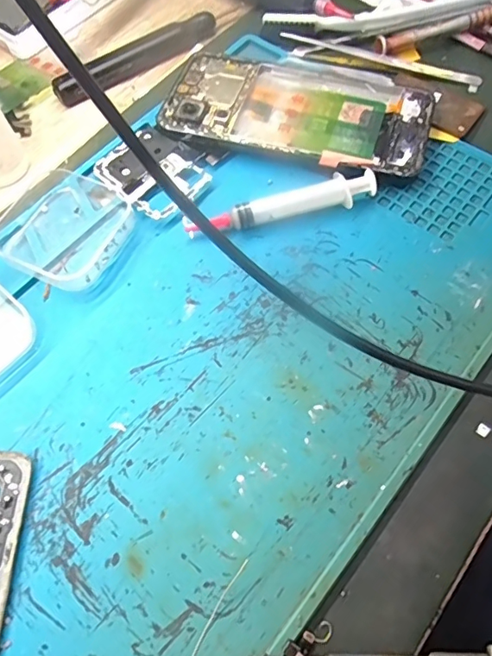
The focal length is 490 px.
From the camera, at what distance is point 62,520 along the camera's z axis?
0.211m

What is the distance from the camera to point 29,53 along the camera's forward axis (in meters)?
0.357

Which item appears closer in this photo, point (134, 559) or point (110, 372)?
point (134, 559)

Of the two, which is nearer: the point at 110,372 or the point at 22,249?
the point at 110,372

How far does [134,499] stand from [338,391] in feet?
0.342

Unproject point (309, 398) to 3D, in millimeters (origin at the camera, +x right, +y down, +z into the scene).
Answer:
(30, 33, 230)

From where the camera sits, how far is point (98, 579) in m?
0.201

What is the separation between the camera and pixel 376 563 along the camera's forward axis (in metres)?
0.200

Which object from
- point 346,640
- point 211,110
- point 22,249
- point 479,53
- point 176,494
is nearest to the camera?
point 346,640

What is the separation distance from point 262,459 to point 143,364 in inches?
2.94

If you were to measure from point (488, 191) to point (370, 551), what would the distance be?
0.205m

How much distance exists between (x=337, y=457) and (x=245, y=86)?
233 millimetres

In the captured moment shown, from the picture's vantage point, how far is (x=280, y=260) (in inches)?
10.47

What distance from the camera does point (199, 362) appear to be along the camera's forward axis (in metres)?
0.241

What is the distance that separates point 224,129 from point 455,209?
0.464 feet

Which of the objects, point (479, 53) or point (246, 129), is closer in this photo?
point (246, 129)

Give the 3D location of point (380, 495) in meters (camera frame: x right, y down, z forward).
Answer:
(0.057, 0.071, 0.209)

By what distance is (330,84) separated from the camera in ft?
1.018

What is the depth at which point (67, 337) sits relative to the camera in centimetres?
25.0

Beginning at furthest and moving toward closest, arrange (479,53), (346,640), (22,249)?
(479,53) → (22,249) → (346,640)

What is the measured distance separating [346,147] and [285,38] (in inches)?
4.19

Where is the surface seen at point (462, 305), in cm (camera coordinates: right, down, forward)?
(10.9, -1.2, 24.7)

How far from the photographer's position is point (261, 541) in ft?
0.669
